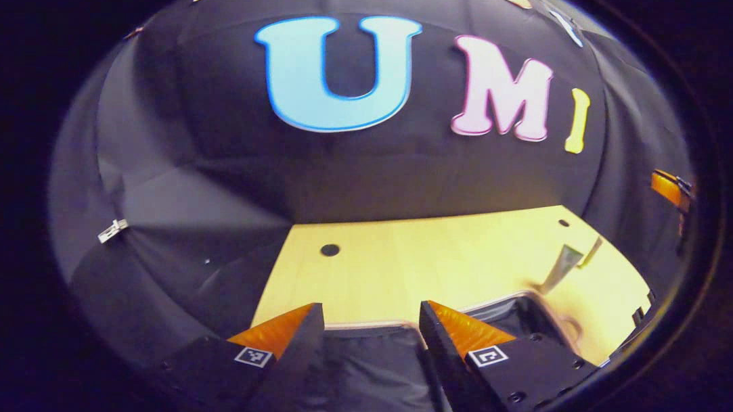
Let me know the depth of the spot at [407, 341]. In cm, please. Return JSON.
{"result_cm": 25.0}
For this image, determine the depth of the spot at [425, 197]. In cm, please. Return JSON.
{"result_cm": 60.9}
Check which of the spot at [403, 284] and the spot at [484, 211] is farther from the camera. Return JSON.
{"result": "spot at [484, 211]"}
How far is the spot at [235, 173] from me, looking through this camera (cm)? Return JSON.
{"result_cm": 48.8}
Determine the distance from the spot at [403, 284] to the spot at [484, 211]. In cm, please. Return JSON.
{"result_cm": 44.4}
